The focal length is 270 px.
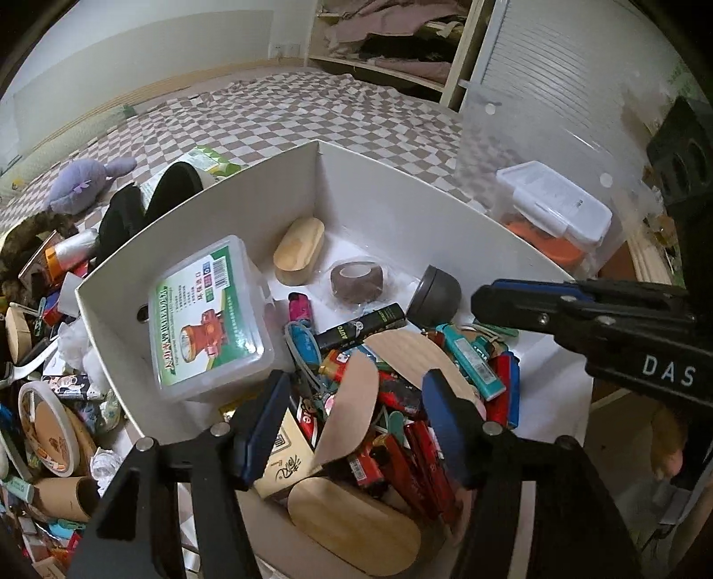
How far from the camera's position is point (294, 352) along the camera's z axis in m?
0.203

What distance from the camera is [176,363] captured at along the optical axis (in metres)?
0.144

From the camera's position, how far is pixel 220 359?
145mm

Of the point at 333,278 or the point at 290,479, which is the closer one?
the point at 290,479

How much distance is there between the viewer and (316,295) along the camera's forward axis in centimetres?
27.0

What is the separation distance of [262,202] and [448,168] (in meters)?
0.427

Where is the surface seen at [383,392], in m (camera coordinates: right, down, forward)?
(0.021, 0.061, 0.187)

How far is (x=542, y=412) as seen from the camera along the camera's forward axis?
0.546 feet

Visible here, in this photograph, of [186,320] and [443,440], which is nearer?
[443,440]

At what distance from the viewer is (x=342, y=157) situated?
24.2 centimetres

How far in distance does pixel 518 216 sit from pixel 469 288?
0.341 ft

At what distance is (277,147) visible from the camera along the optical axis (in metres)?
0.457

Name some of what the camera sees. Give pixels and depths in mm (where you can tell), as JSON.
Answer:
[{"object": "purple plush", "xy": [80, 187]}, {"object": "white box", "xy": [201, 201], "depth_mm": 175}, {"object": "clear food container", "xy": [553, 209]}, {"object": "lidded flashlight case", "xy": [205, 312], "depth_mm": 156}]

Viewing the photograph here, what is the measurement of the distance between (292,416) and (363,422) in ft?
0.157

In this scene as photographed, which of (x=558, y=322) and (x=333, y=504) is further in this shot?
(x=333, y=504)

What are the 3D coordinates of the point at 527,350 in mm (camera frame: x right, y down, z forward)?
(182, 46, 242)

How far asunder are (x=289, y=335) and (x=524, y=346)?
0.761 feet

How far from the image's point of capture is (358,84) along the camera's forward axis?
0.793 m
